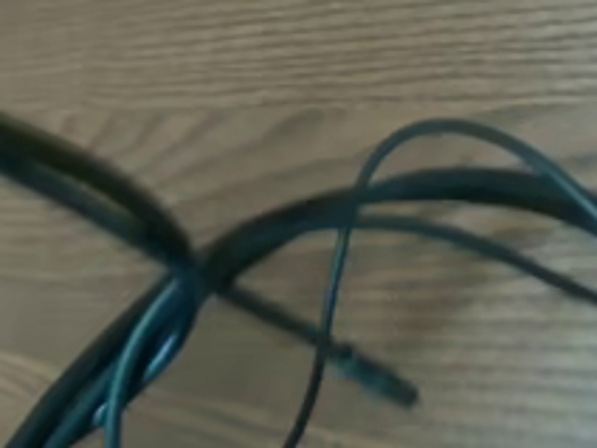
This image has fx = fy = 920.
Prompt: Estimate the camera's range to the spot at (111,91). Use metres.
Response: 0.418

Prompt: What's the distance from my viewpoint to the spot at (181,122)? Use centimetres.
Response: 39.0

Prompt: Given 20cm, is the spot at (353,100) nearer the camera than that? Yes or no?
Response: No.

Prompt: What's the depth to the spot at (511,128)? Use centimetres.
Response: 30.1

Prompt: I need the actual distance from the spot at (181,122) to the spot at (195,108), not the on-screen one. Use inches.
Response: 0.4

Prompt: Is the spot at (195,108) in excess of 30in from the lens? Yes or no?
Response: No.

